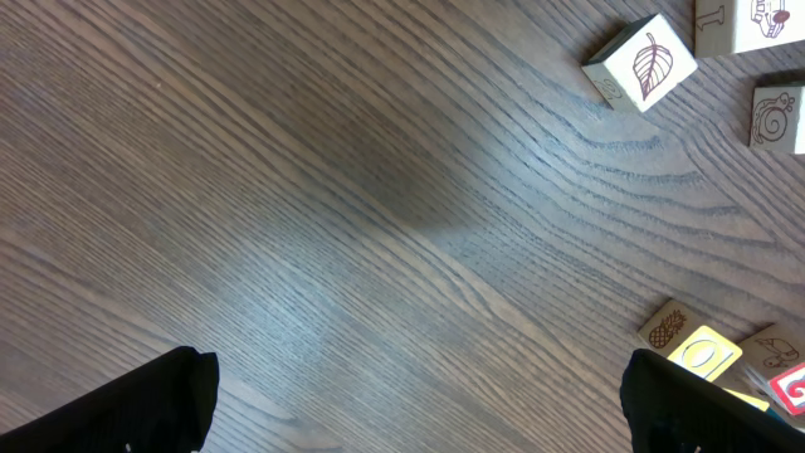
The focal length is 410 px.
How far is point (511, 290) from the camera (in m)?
0.247
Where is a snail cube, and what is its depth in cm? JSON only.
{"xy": [775, 136], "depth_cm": 19.4}
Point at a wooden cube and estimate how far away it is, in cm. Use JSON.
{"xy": [635, 69], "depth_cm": 17.8}
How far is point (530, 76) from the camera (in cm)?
21.0
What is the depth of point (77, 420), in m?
0.061
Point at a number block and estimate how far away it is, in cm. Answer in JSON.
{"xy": [674, 332], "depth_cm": 22.4}
